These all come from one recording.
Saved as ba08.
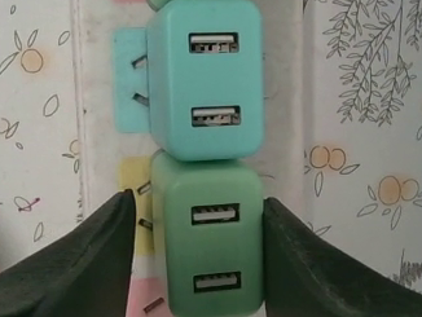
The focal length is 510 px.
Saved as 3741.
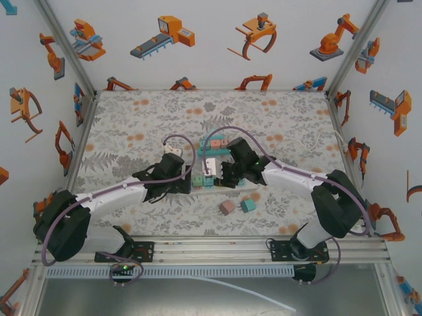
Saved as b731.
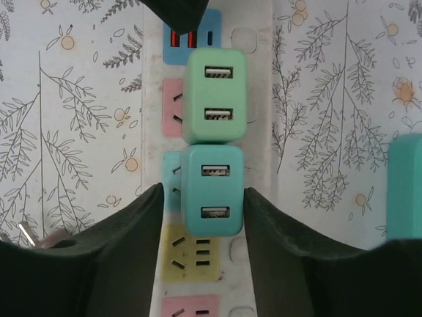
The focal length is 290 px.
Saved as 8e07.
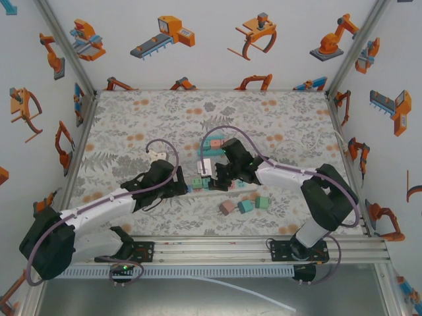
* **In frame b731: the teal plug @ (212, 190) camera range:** 0.124 metres.
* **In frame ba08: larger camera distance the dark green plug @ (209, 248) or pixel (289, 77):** Pixel (289, 77).
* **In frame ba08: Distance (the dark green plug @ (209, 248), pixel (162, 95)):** 0.041 metres.
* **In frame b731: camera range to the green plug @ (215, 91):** 0.123 metres.
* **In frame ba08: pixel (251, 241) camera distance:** 0.131 metres.
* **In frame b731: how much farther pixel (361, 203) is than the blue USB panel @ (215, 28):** 0.051 metres.
